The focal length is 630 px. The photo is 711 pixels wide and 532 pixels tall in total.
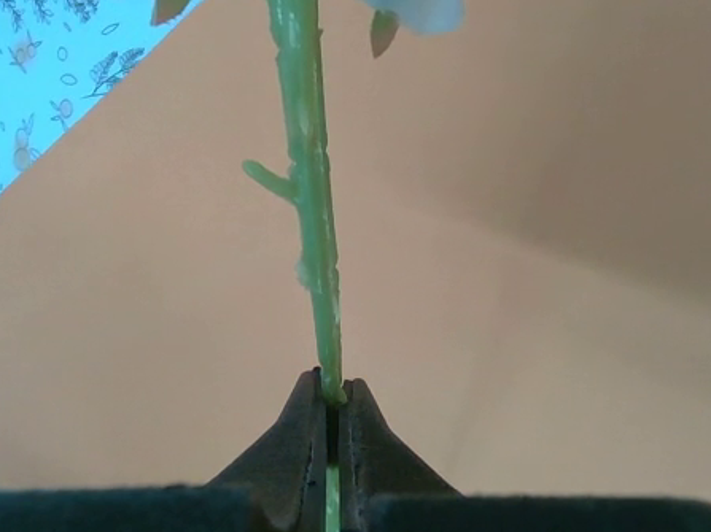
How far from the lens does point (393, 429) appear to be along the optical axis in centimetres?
20.1

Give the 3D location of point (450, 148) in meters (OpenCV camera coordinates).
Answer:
(0.027, -0.034, 0.183)

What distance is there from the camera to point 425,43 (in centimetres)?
18.4

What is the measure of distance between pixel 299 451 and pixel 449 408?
10.5cm

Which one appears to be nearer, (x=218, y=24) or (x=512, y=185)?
(x=512, y=185)

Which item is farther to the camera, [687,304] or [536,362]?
[536,362]

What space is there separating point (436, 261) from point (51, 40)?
0.20m

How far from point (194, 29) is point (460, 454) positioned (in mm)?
175

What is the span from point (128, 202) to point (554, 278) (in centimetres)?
17.5

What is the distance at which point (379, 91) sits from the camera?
19.3 cm

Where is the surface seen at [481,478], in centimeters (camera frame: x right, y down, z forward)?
(3.8, 6.5, 18.7)

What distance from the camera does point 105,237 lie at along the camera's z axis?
0.27m

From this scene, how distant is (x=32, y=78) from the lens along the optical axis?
0.938 feet

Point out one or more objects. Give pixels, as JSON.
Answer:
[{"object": "green stalk", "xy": [306, 200]}]

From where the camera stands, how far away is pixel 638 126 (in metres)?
0.16

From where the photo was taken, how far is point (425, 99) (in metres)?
0.19

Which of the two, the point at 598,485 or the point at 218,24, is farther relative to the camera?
the point at 218,24

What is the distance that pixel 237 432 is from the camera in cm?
23.9
